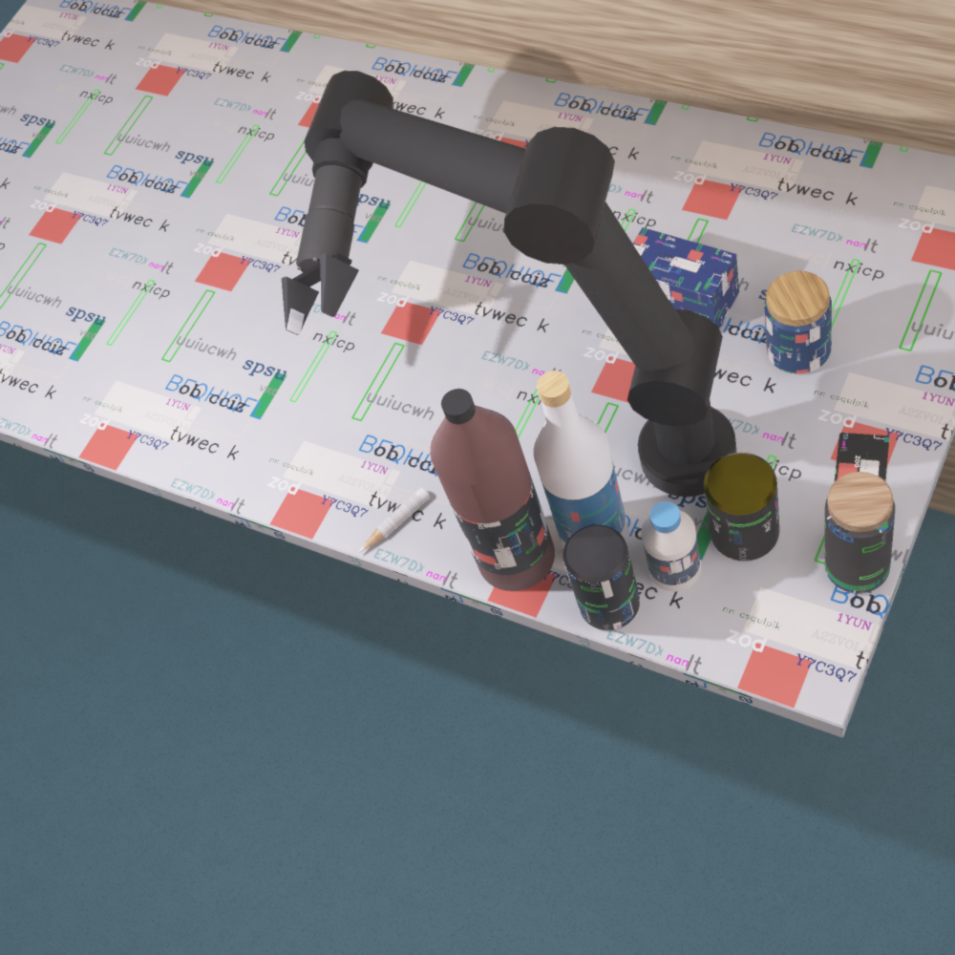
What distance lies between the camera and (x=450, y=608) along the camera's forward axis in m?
2.571

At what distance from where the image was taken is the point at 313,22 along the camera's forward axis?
82.64 inches

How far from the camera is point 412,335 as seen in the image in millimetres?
1794

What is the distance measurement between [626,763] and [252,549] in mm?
830

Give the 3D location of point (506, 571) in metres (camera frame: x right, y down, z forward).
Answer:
(0.031, 0.101, 1.542)

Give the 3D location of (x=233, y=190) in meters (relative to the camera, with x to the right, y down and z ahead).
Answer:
(-0.337, -0.396, 1.989)

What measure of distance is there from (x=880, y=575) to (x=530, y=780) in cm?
104.3

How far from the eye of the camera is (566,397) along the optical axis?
4.418 feet

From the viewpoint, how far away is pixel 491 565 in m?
1.537

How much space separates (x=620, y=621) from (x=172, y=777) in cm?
126.2

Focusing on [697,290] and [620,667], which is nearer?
[697,290]

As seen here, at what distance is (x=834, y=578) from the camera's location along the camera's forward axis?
1492mm

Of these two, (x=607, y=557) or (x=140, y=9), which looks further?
(x=140, y=9)

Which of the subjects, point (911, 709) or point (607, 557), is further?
point (911, 709)

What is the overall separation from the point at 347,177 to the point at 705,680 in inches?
26.77

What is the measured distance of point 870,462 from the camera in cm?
157.4

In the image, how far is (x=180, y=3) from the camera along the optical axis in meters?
2.203
